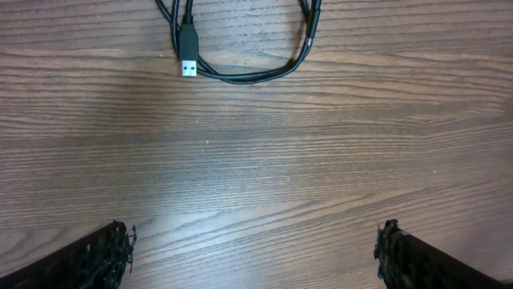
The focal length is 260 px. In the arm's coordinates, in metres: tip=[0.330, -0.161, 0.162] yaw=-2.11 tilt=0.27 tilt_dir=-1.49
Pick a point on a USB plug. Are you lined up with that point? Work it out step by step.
USB plug: pixel (187, 37)
Going straight down, the gripper lands at: (219, 128)
Error right in the image ≈ -0.025 m
Error up in the image ≈ 0.081 m
Image right, in the arm's axes = (cos(yaw), sin(yaw)) = (cos(-2.11), sin(-2.11)) = (-0.513, -0.858)
Image up, in the arm's axes = (-sin(yaw), cos(yaw)) = (0.858, -0.513)
Move = error right × image right + error up × image up = -0.025 × (-0.513, -0.858) + 0.081 × (0.858, -0.513) = (0.082, -0.020) m
Target = tip + move = (0.330, -0.161) + (0.082, -0.020) = (0.412, -0.181) m
Length of the move = √(0.082² + (-0.020)²) = 0.084 m
Lined up (within 0.02 m)? 0.084 ≥ 0.02, so no
